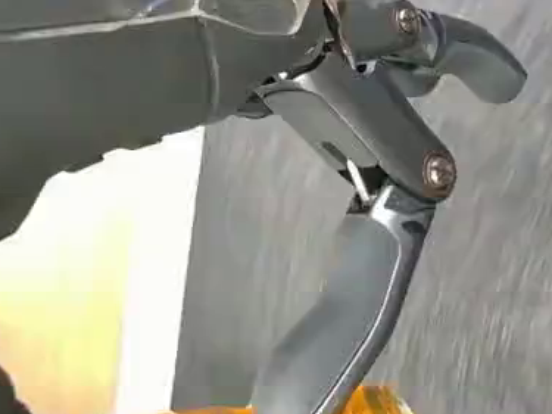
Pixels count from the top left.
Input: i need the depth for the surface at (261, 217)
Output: 1.27 m.
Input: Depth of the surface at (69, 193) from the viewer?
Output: 1.40 m.
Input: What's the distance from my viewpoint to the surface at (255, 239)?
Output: 1.28 m.
